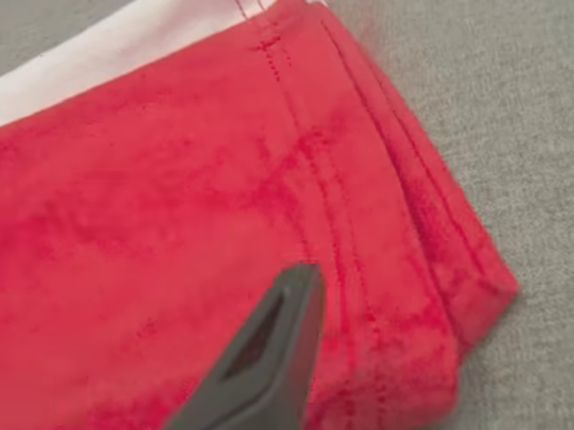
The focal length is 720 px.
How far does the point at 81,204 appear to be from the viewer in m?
0.19

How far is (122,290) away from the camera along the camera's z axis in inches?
6.59

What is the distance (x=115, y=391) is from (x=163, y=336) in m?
0.01

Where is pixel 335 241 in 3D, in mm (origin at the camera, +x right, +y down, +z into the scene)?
(10, 5, 145)

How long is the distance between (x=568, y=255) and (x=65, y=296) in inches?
4.35

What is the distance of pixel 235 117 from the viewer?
7.26 inches

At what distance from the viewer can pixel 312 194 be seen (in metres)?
0.16

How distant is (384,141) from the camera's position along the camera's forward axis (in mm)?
158

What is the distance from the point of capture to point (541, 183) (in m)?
0.14

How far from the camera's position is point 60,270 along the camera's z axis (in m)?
0.18

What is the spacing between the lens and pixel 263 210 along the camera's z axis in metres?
0.16

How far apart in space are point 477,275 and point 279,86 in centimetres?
7.8

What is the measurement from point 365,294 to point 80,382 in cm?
5.9

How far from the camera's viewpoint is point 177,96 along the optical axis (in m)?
0.20

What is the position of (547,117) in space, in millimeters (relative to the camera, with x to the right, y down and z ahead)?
(57, -22, 151)

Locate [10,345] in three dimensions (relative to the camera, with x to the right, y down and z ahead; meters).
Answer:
(-0.057, 0.028, 0.171)
